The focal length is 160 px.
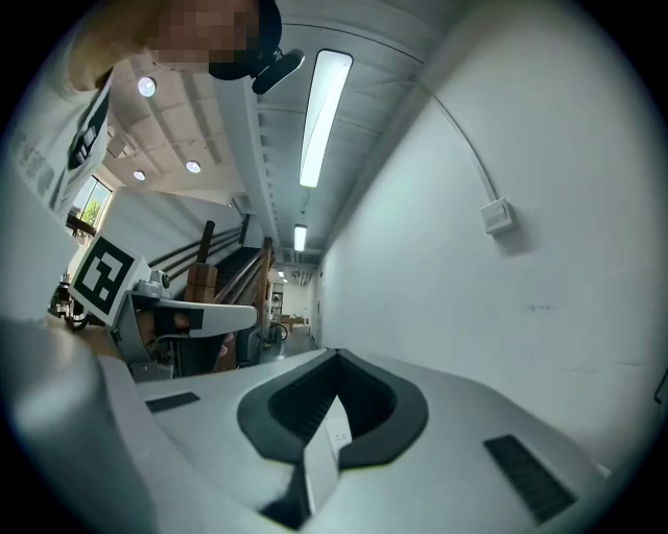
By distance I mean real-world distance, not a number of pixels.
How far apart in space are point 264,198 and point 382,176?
1656mm

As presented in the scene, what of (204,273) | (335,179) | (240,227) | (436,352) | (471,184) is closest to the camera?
(471,184)

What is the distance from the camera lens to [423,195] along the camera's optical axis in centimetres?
72.9

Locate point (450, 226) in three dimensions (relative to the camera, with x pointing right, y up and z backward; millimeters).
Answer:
(473, 169, -558)

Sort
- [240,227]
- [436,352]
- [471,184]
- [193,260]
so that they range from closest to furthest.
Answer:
[471,184] < [436,352] < [193,260] < [240,227]

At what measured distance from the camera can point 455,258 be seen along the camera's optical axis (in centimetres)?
52.7

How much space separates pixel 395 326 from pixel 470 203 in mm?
735

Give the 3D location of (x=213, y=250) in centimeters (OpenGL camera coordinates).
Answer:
(-306.6, 41.9, -335.5)

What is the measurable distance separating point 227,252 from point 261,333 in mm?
2861

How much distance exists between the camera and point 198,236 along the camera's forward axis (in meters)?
2.796

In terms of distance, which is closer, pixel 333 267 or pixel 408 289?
pixel 408 289

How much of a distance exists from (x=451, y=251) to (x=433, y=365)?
48.0 cm

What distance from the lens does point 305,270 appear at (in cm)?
444.1

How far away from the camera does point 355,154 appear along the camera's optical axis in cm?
155.0

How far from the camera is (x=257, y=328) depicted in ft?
7.979

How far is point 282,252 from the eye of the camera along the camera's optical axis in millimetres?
4219

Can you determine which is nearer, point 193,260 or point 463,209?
point 463,209

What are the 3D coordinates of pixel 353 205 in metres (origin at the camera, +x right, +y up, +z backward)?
(0.230, 0.820, -2.007)

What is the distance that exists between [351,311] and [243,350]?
1.663m

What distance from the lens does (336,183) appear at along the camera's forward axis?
2027 millimetres

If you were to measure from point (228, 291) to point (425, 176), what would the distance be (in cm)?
187.6

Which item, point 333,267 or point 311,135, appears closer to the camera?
point 311,135

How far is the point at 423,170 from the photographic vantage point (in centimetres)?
72.0
